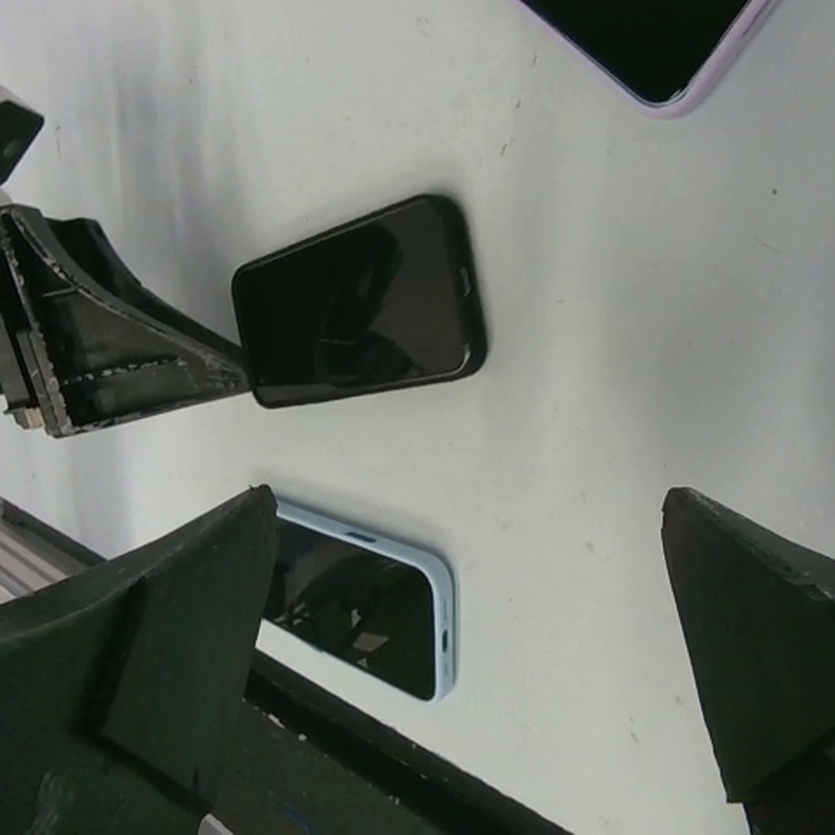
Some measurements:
**Sideways distance, fingertips to the lilac-edged phone at (667, 51)? I need it in millimetres.**
59 right

**How far is the lilac-edged phone at (667, 51) from me, looking through this camera? I need it in millimetres. Digits only.**
202

